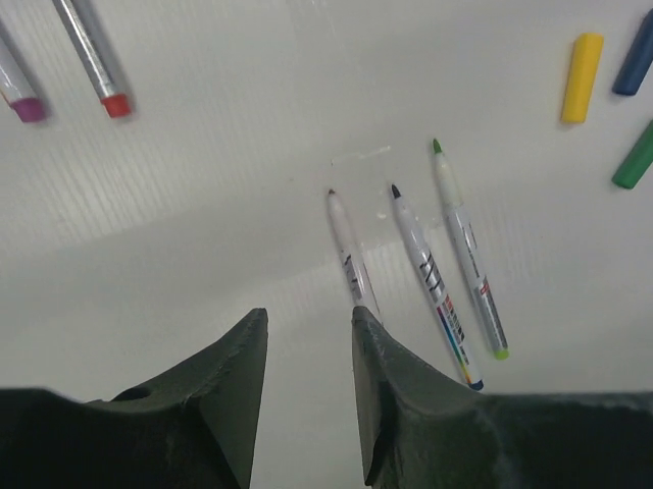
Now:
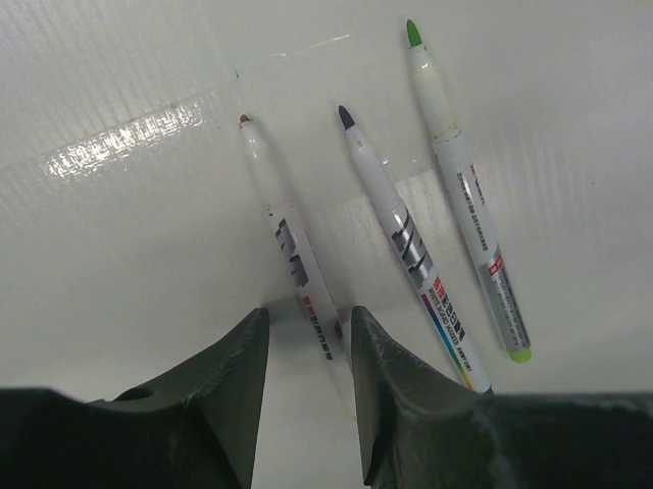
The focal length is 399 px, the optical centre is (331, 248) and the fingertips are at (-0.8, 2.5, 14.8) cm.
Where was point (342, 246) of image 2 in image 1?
[385, 273]
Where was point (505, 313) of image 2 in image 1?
[491, 321]
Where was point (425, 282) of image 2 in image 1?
[440, 298]
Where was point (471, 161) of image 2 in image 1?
[469, 221]
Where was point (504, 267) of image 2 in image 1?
[489, 289]
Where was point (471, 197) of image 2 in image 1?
[469, 243]
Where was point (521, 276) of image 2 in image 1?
[500, 297]
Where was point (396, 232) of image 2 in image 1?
[422, 264]
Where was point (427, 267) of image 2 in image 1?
[440, 288]
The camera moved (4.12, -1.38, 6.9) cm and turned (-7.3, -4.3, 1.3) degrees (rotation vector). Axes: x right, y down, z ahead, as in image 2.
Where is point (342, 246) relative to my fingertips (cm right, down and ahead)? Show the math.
In image 1: (385, 273)
Lens distortion: small
With the camera's turn undone = (385, 273) rotated by (7.3, 4.3, -1.3) degrees = (416, 220)
Shift in x = 416 - 342 = 74 px
Pixels from centre = 416 - 331 = 85 px
Depth = (focal length * move right - pixels from centre * move ahead) / shift = (399 * 4.12 - 85 * 6.9) / 74 = (1643.88 - 586.5) / 74 = 1057.38 / 74 = 14.3 cm
Right of the camera = (x - centre x) * depth / focal length = (342 - 331) * 14.3 / 399 = 0.4 cm
Down from the camera = (y - centre y) * depth / focal length = (246 - 248) * 14.3 / 399 = -0.1 cm
From the fingertips = (right, down, depth) - fingertips = (0.4, -0.1, 14.3) - (-0.8, 2.5, 14.8) = (1.2, -2.6, -0.5) cm
Is that point where the fingertips would close? no
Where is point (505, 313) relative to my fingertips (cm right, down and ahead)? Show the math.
In image 1: (491, 321)
Lens distortion: small
With the camera's turn undone = (491, 321) rotated by (7.3, 4.3, -1.3) degrees = (525, 267)
Shift in y = 267 - 313 = -46 px
Pixels from centre = 267 - 248 = 19 px
Depth = (focal length * move down - pixels from centre * move ahead) / shift = (399 * (-1.38) - 19 * 6.9) / (-46) = (-550.62 - 131.1) / (-46) = -681.72 / (-46) = 14.8 cm
Right of the camera = (x - centre x) * depth / focal length = (505 - 331) * 14.8 / 399 = 6.5 cm
Down from the camera = (y - centre y) * depth / focal length = (313 - 248) * 14.8 / 399 = 2.4 cm
From the fingertips = (right, down, depth) - fingertips = (6.5, 2.4, 14.8) - (-0.8, 2.5, 14.8) = (7.3, -0.1, 0.0) cm
Is that point where the fingertips would close? no
